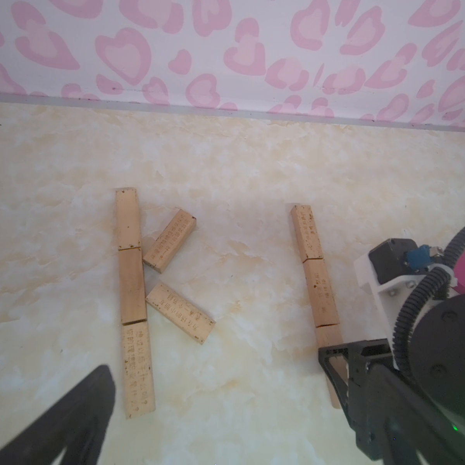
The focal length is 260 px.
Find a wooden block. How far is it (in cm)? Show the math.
Pixel: (129, 221)
Edges: (127, 188), (129, 248)
Size in the image = √((129 − 127)² + (248 − 188)²) = 60 px
Actual size ≈ 7.6 cm
Depth = focal length × actual size / size in the image = 260 × 7.6 / 60 = 32.9 cm
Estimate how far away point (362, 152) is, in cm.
45.9
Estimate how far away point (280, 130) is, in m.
0.45
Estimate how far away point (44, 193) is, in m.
0.32
